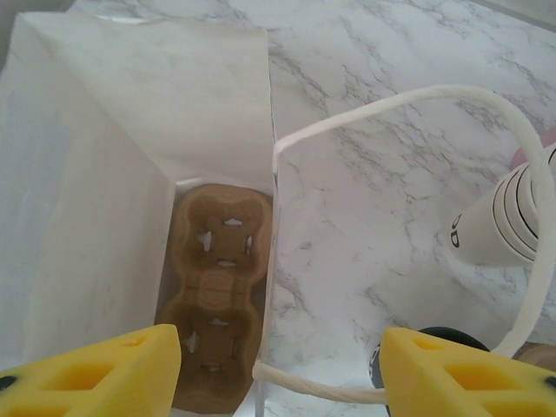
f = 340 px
1. Estimate the true distance between the spot at pixel <539, 19> and the spot at pixel <50, 24>.
59.6 centimeters
2. Which is closest to the camera between the spot at pixel <50, 24> and the spot at pixel <182, 243>?
the spot at pixel <50, 24>
3. Could you tell me how far apart the spot at pixel <182, 243> and the spot at pixel <80, 158> really are?
15.5 centimeters
4. Guess how far the spot at pixel <377, 298> is from the lens.
37.4 centimeters
5. The spot at pixel <241, 33> or the spot at pixel <539, 19>: which one is farther away from the camera?
the spot at pixel <539, 19>
6. Could you tell me how far apart the spot at pixel <477, 246> and the spot at pixel <241, 33> really are?
29.1 centimeters
7. From the camera's point of view, which is nearer: the spot at pixel <477, 246> or the spot at pixel <80, 158>?
the spot at pixel <80, 158>
